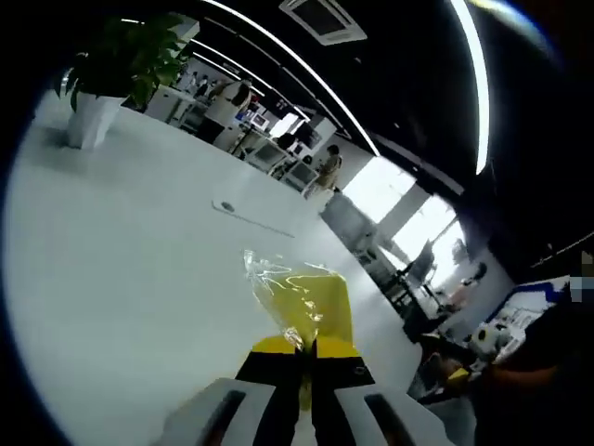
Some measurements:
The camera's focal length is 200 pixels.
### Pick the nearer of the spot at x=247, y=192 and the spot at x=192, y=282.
The spot at x=192, y=282.

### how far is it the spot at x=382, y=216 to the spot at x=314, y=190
2061 millimetres.

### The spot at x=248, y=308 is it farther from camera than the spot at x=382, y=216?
No.

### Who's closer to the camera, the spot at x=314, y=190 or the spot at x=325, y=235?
The spot at x=325, y=235.

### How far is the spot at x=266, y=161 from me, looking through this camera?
2356 millimetres.

